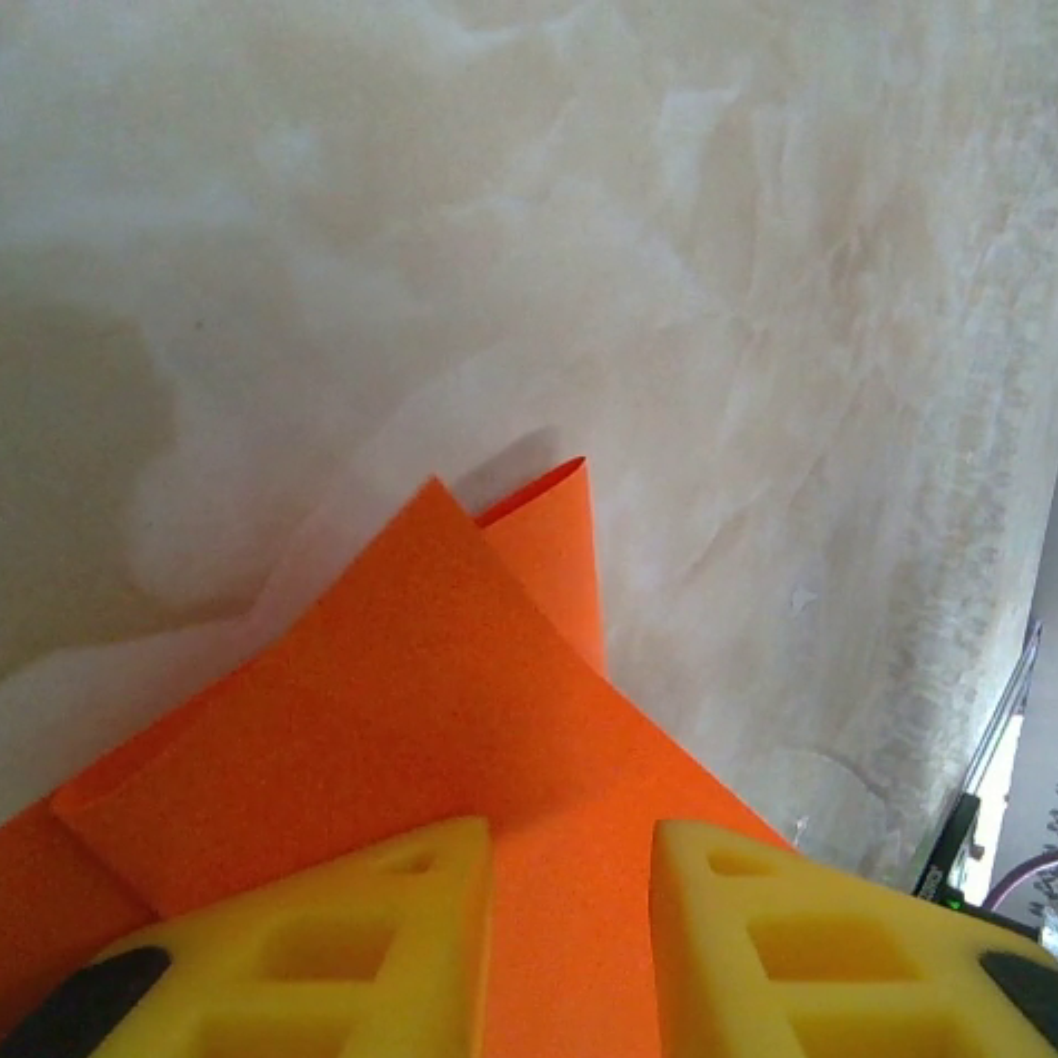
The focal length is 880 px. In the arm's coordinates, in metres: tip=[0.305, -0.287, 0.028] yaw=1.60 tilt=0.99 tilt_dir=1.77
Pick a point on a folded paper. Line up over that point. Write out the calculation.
Folded paper: pixel (422, 713)
Going straight down, the gripper lands at: (524, 842)
Offset right in the picture ~ -0.011 m
Offset up in the picture ~ 0.020 m
Picture right, in the arm's axes = (cos(yaw), sin(yaw)) = (cos(1.60), sin(1.60)) = (-0.029, 1.000)
Picture up, in the arm's axes = (-sin(yaw), cos(yaw)) = (-1.000, -0.029)
Move = offset right * picture right + offset up * picture up = -0.011 * (-0.029, 1.000) + 0.020 * (-1.000, -0.029) = (-0.020, -0.012) m
New position = tip + move = (0.305, -0.287) + (-0.020, -0.012) = (0.285, -0.299) m
Distance to move = sqrt((-0.020)**2 + (-0.012)**2) = 0.023 m
Lined up already (within 0.02 m)? 0.023 >= 0.02, so no
